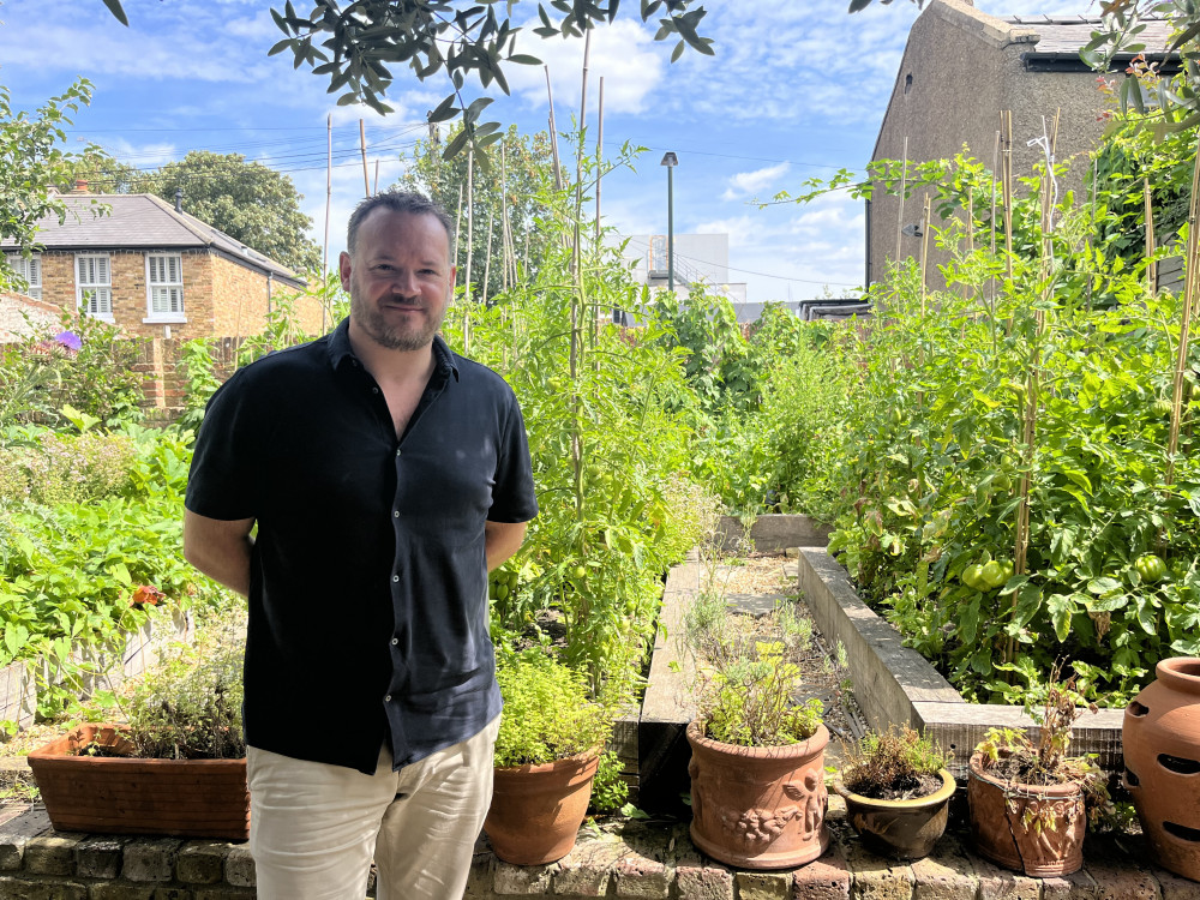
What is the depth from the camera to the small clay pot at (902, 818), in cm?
259.0
